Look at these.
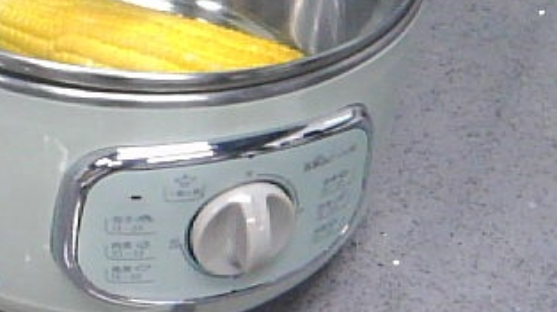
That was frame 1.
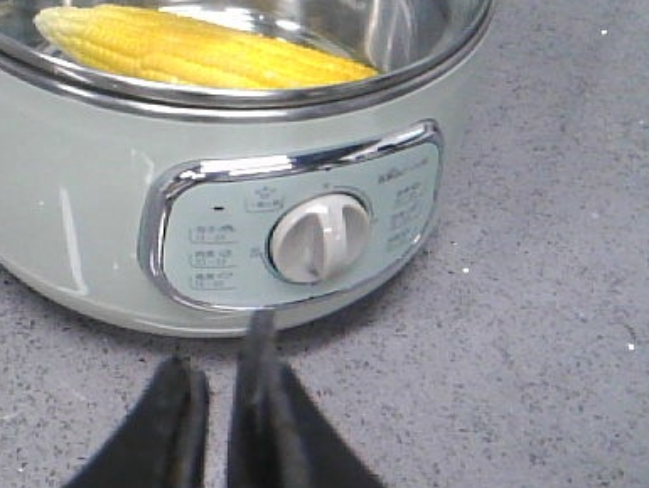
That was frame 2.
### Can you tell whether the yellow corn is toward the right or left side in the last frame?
Left

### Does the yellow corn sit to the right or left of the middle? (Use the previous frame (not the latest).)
Left

